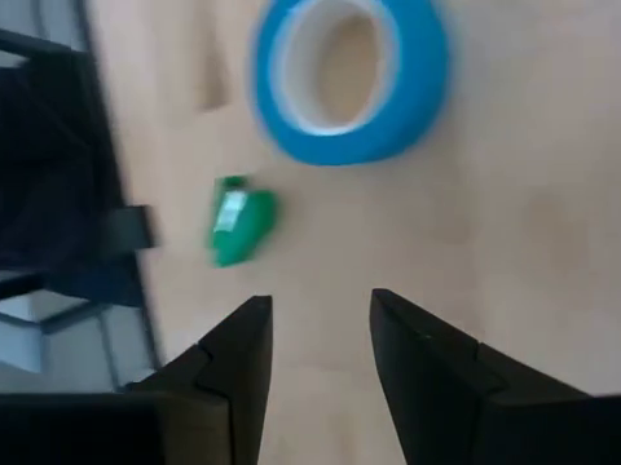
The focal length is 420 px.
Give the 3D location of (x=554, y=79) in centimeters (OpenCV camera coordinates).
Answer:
(6.6, -4.2, 11.8)

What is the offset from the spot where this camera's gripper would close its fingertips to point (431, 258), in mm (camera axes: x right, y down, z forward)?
(39, -10, 37)

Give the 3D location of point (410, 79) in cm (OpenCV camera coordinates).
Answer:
(2.7, -4.1, 11.5)

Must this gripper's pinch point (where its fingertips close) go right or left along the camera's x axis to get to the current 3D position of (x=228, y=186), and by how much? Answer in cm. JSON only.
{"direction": "left", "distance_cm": 3.8}

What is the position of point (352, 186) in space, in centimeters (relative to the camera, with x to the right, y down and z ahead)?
(1.5, -1.7, 15.8)

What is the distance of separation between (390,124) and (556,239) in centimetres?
5.8

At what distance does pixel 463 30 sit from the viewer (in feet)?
0.417

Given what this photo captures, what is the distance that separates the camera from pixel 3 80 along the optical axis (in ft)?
2.066

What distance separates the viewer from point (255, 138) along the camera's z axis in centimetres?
17.8

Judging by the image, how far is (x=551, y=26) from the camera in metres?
0.116

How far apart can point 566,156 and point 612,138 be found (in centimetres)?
1.1

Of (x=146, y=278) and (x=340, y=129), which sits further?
(x=146, y=278)

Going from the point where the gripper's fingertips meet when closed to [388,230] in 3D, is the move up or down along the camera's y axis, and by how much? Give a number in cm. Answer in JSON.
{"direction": "up", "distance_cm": 2.0}

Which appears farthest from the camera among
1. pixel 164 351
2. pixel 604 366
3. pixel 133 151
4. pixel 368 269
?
pixel 164 351

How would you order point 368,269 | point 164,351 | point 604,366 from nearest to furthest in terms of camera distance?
1. point 604,366
2. point 368,269
3. point 164,351

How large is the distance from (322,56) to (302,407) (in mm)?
152

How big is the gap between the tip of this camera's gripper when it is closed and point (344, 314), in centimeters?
6.3

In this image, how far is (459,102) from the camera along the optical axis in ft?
0.432

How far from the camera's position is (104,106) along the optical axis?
23.6 centimetres

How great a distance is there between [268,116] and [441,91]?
0.183ft

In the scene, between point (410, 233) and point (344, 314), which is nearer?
point (410, 233)

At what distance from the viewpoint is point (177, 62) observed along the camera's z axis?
0.641ft

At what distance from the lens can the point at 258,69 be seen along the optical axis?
14.1 cm

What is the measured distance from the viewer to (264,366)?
8.4 cm

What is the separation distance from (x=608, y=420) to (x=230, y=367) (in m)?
0.047

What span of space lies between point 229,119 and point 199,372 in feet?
0.470

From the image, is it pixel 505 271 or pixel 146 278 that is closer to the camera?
pixel 505 271
